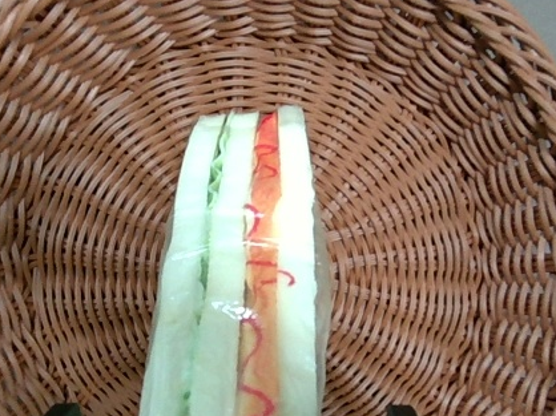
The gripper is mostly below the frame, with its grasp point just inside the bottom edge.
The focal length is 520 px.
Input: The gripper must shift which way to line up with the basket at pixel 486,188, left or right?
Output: Right, as far as I can tell.
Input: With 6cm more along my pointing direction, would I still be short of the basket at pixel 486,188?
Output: Yes
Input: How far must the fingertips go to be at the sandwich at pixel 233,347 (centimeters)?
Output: The sandwich at pixel 233,347 is 2.8cm away.
